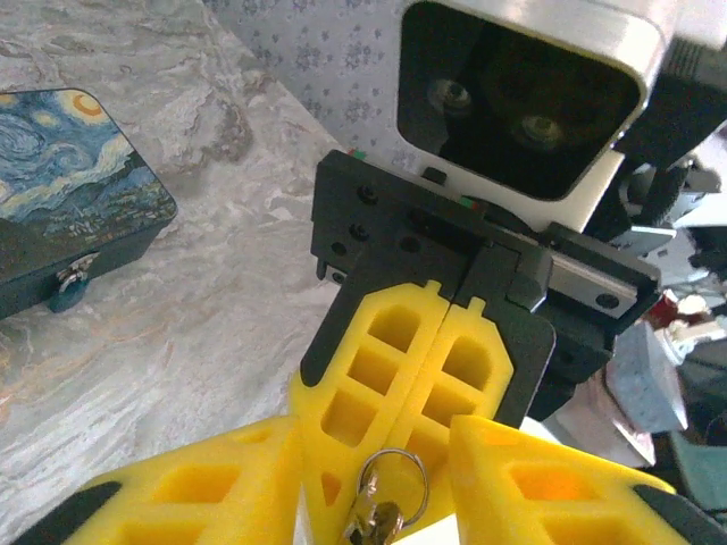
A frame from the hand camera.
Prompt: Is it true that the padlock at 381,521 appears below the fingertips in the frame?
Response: Yes.

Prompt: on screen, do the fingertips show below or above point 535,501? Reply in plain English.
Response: In the picture, the fingertips are above point 535,501.

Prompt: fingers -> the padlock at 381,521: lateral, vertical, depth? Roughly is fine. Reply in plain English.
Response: I'd say 0 centimetres to the right, 1 centimetre down and 1 centimetre back.

